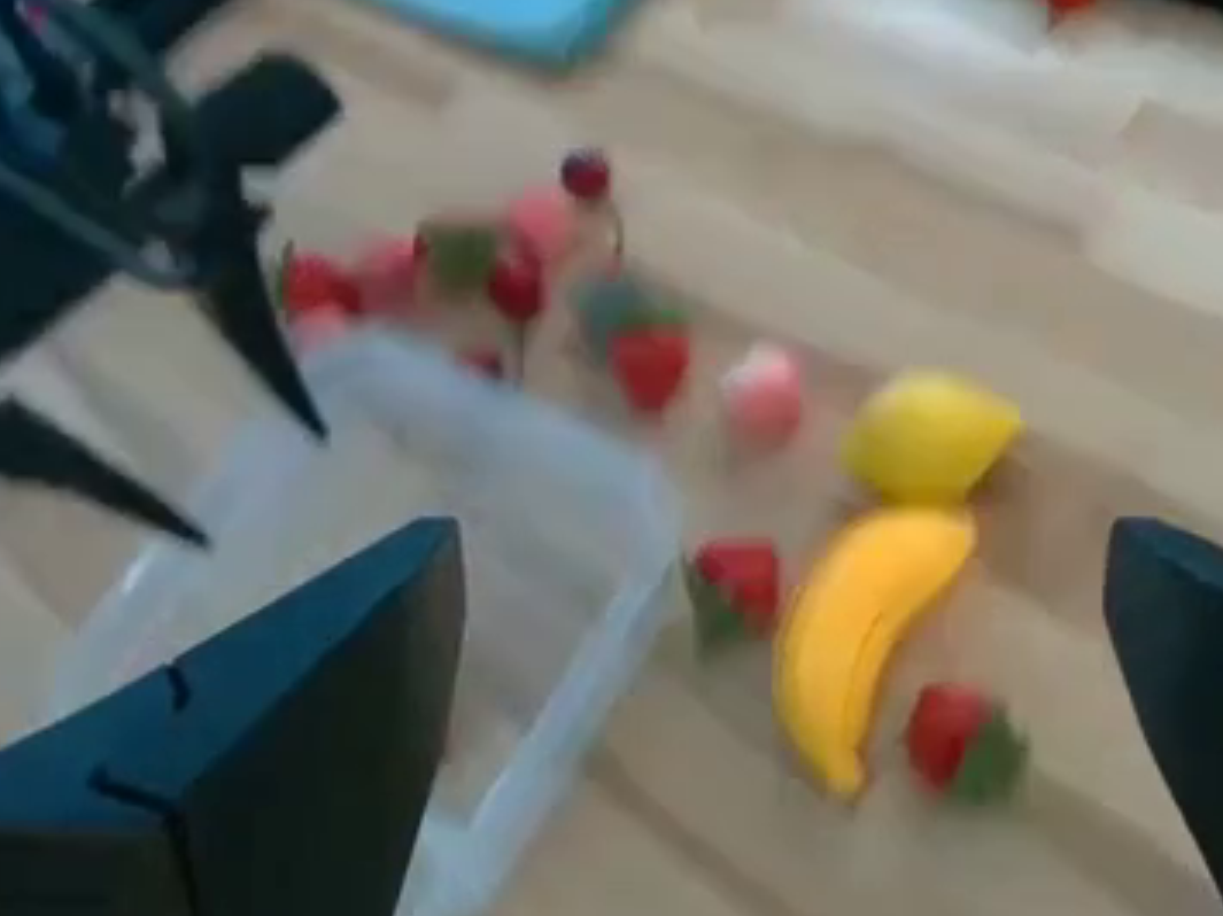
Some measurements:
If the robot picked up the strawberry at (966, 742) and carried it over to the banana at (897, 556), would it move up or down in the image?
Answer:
up
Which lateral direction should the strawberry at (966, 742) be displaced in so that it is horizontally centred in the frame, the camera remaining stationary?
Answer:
left
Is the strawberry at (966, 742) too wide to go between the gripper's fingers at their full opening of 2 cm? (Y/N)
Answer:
Y
